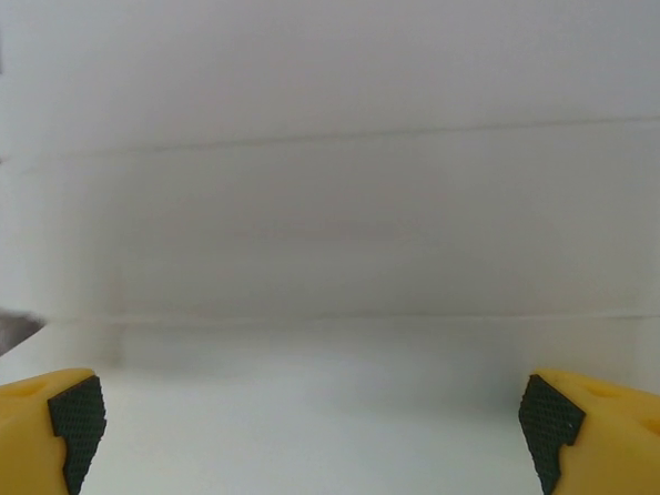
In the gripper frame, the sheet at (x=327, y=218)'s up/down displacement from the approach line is 0.024 meters up.
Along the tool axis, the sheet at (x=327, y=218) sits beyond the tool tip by 0.035 meters.
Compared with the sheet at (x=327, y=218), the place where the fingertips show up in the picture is lower.
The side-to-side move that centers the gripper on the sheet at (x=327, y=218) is 0.004 meters to the right.
